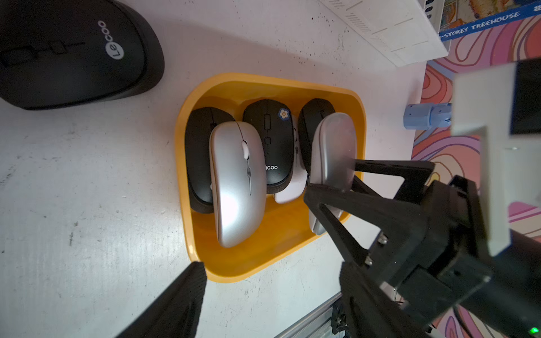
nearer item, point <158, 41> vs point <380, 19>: Point <158, 41>
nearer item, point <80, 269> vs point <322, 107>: Point <80, 269>
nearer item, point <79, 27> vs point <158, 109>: Point <79, 27>
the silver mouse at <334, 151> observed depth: 170mm
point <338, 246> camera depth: 155mm
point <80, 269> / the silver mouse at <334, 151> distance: 230mm
